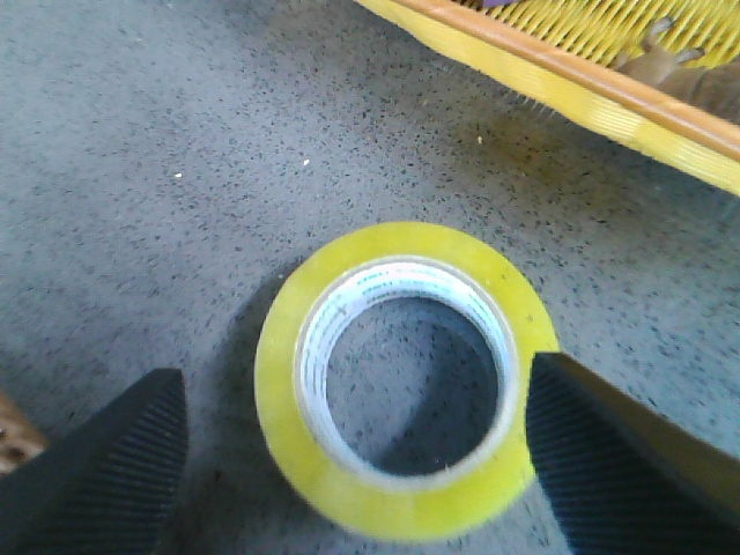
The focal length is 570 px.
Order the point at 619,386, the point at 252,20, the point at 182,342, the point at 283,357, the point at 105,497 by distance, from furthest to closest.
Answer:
the point at 252,20, the point at 182,342, the point at 619,386, the point at 283,357, the point at 105,497

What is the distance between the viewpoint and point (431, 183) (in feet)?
0.942

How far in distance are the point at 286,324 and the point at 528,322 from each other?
9.4cm

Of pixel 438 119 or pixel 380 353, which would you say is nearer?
pixel 380 353

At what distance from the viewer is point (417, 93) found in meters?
0.307

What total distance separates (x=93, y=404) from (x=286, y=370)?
0.369ft

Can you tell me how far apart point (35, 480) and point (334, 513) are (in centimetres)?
14.4

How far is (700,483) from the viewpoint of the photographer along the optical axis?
2.61 inches

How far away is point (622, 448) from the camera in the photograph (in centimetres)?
7.7

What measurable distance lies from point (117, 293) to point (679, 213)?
27.3 centimetres

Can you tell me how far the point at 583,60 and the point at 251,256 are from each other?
0.176 metres

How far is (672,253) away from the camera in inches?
10.01

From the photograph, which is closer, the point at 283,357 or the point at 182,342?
the point at 283,357

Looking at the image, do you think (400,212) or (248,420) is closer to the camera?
(248,420)

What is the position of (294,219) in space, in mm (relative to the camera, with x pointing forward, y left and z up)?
(292, 39, 17)

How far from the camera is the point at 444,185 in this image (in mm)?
285

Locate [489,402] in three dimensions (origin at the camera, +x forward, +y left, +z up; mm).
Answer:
(248, -52, -66)

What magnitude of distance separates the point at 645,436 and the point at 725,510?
0.60 inches

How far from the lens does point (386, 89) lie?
311mm

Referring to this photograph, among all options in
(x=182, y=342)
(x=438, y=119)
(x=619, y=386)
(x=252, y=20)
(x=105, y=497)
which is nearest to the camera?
(x=105, y=497)

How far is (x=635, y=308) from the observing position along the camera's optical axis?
24.9cm

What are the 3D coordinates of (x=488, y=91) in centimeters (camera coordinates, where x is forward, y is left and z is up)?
(30.0, -6.2, 8.4)

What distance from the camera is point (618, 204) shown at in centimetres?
26.7
